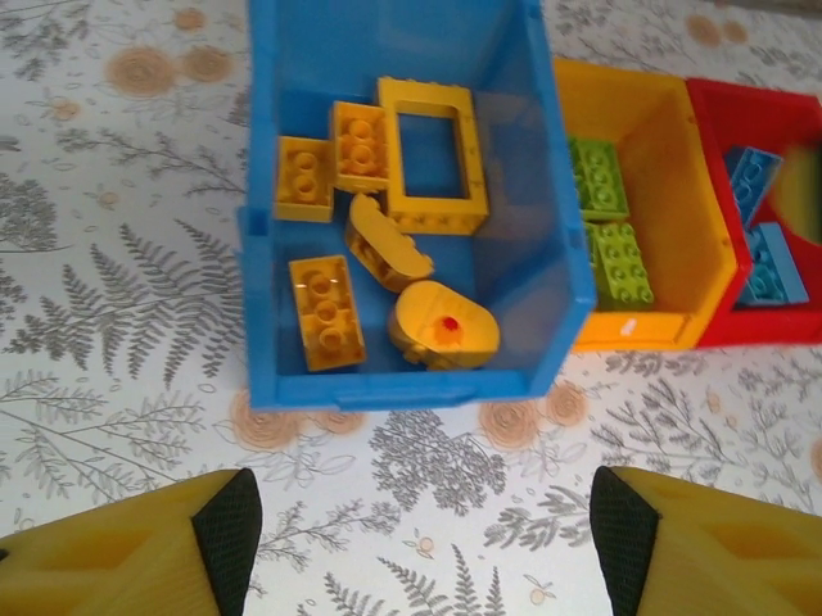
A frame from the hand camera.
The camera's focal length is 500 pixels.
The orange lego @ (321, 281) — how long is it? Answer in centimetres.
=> 6.3 cm
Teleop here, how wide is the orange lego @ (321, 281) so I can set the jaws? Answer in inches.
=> 1.3 in
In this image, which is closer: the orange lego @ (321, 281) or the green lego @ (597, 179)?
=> The orange lego
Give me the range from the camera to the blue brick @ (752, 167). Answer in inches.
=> 14.5 in
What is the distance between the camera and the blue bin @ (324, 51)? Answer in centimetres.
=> 31.6 cm
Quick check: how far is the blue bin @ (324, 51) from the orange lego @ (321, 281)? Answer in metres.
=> 0.150 m
